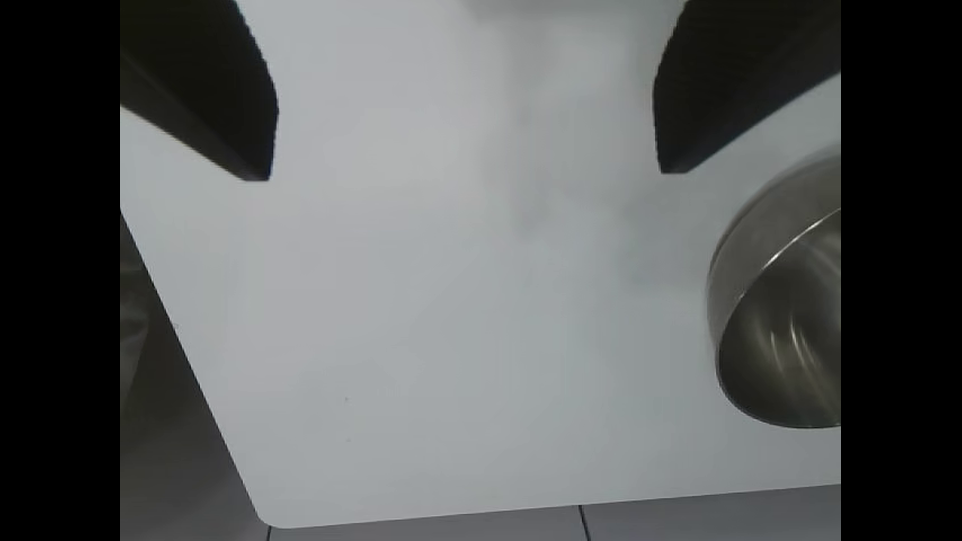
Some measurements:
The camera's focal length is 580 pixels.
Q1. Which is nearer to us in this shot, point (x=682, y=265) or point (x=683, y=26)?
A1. point (x=683, y=26)

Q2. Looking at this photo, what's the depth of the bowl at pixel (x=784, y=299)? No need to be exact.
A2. 17 inches

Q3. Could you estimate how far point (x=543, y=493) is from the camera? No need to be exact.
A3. 23 inches

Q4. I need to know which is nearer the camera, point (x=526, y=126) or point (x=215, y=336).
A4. point (x=526, y=126)

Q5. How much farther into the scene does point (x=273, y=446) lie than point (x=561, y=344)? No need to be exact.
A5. 3 inches

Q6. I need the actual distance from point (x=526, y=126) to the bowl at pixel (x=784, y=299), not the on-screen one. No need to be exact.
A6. 9 inches

